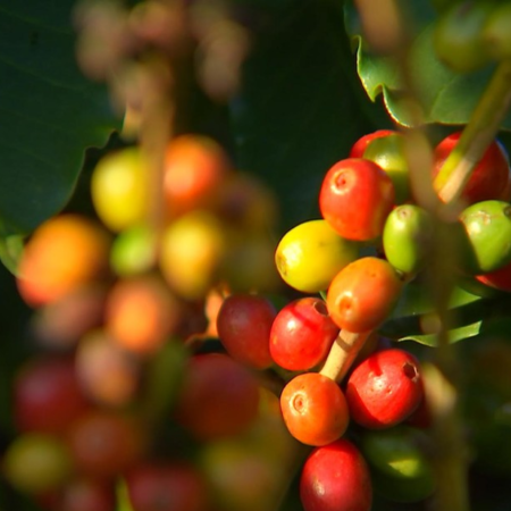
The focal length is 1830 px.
**Does the surface at (266, 33) lie beyond 92 cm of the camera? Answer yes or no.**
No.

**Does the green stem at (485, 123) lie beyond 55 cm of the camera? Answer yes or no.**
No.

**Does the coffee cherry at (336, 488) lie beyond 20 cm of the camera? Answer yes or no.**
Yes.

**Does the cluster of coffee cherries at (365, 304) lie beyond 65 cm of the camera? Answer yes or no.**
No.

